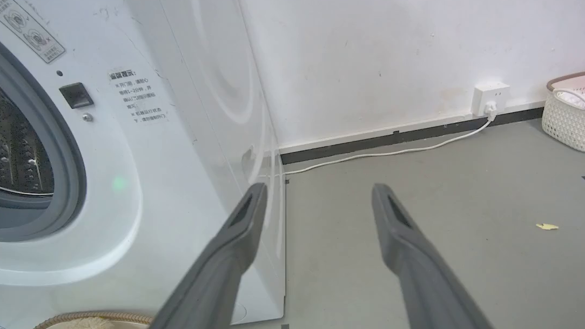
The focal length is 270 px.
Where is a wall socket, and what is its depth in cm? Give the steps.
Pixel: (489, 98)
Edges: (472, 99), (507, 99)
Apparent size = 507 − 472 = 35 px
Actual size ≈ 10.8 cm
Depth = focal length × actual size / apparent size = 270 × 10.8 / 35 = 83.3 cm
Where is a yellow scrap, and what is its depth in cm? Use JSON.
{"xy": [547, 226], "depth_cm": 58.0}
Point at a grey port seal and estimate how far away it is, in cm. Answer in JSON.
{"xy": [67, 162], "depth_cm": 28.0}
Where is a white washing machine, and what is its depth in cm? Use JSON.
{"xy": [173, 146], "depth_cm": 25.7}
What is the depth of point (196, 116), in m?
0.265
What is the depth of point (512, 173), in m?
0.718
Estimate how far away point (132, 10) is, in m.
0.189
